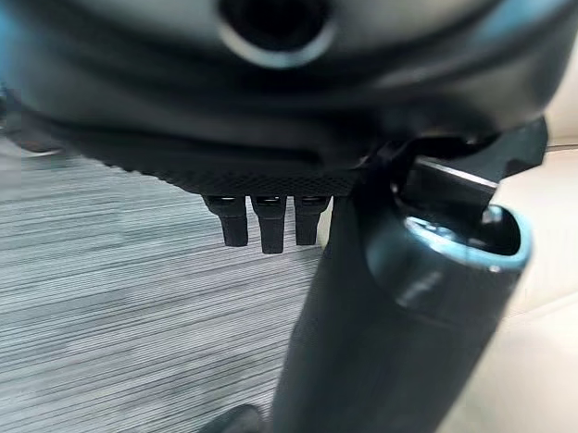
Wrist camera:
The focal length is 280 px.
Where along the depth axis is the point at 36,257, counting from the camera? Use inches. A rough figure will do. Don't use digits. -> Twenty-four inches.
Using depth, how far is the point at 36,257 from the point at 491,325? Use inches. A rough figure will do. Don't use digits. -> Thirty-two inches.
Work out how far the point at 164,232 is from the camera's viewpoint. Use inches. A rough figure will do. Don't use digits. -> Twenty-six inches.
Which is nearer to us in this shot, the point at 420,371 or the point at 129,337? -> The point at 420,371.
From the camera, how far is the point at 56,319? Use inches. A rough figure will do. Don't use digits. -> Twenty-two inches.
How long would a straight line from the point at 56,319 to the point at 129,337 be? Use inches. A rough figure will do. Don't use digits. -> Six inches.
So how far away from us is the point at 45,414 in this picture? Use inches. A rough figure will do. Don't use digits. -> Twenty inches.
